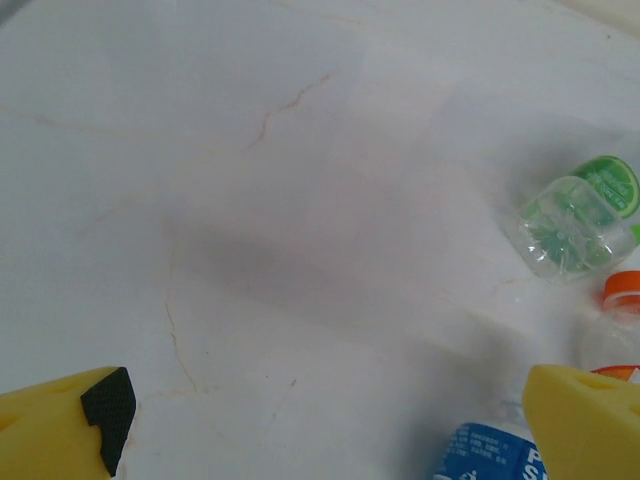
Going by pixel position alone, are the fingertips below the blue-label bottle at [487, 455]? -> No.
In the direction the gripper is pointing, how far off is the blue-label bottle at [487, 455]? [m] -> Roughly 0.036m ahead of the tips.
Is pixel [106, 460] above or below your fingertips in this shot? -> Pixel [106, 460] appears below the fingertips in the shot.
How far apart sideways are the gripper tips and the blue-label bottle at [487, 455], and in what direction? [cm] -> Best guess: 6.6cm to the right.
